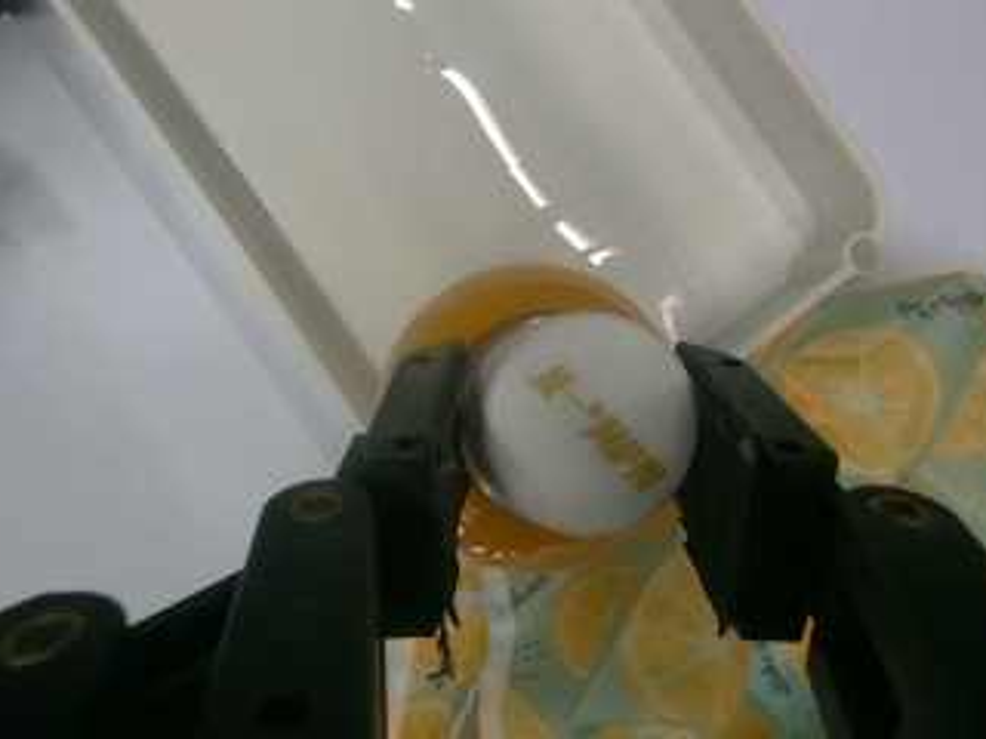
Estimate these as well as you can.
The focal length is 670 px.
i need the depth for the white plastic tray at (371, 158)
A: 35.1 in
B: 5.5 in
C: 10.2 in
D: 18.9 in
C: 10.2 in
